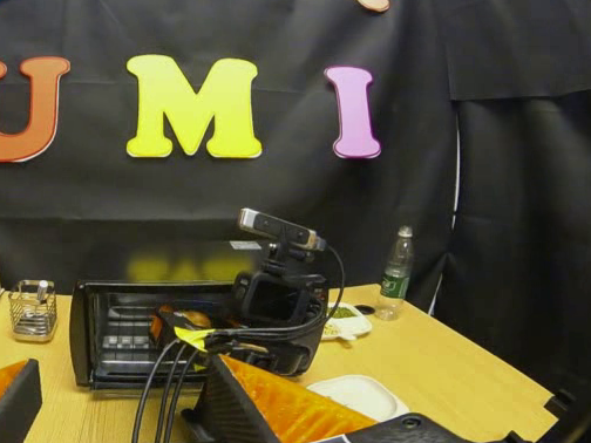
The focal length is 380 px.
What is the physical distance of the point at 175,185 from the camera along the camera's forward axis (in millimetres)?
822

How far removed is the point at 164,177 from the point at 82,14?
1.658ft

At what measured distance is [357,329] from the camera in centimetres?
67.3

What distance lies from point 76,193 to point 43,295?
34.6cm

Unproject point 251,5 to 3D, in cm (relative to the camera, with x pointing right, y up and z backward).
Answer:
(-5.5, 64.1, -84.9)

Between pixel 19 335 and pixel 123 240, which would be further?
pixel 123 240

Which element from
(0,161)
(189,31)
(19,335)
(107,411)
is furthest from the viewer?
(189,31)

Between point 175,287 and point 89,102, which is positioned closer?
point 175,287

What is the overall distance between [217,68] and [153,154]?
292 mm

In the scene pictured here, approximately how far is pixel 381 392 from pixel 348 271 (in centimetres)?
60.3

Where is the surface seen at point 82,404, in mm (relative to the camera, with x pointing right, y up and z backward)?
(-234, -268, -359)

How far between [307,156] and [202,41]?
416 millimetres

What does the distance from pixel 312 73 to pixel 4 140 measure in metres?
0.805

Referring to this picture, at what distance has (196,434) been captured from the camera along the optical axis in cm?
34.7

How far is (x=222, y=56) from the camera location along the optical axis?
83.5 centimetres

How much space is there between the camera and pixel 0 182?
63.2 centimetres

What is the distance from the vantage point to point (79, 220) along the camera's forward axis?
732mm

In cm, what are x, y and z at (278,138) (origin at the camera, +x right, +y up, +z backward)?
(-3.5, 23.0, -92.3)

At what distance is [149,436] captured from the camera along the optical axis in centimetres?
34.0

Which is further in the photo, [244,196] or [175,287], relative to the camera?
[244,196]

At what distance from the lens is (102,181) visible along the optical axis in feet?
2.441

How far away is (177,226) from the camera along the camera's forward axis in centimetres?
83.6

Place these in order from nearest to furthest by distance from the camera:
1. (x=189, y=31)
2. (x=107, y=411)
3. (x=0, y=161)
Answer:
(x=107, y=411) → (x=0, y=161) → (x=189, y=31)
